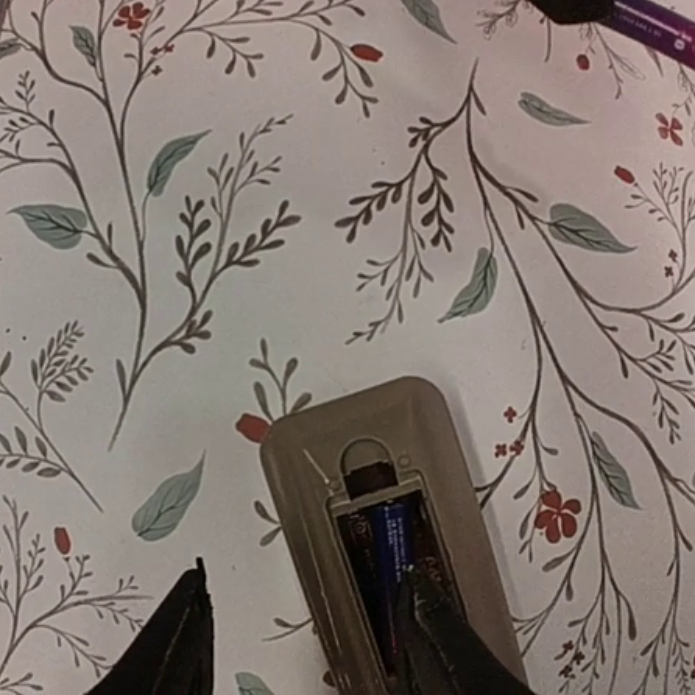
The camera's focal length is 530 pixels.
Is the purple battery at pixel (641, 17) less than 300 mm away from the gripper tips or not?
yes
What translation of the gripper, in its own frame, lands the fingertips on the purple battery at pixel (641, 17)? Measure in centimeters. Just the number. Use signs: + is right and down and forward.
(7.1, -10.9, 3.9)
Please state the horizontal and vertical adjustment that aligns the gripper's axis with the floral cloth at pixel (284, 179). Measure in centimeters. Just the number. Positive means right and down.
(-0.4, -5.7)
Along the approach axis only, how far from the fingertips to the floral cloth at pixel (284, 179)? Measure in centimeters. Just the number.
10.3
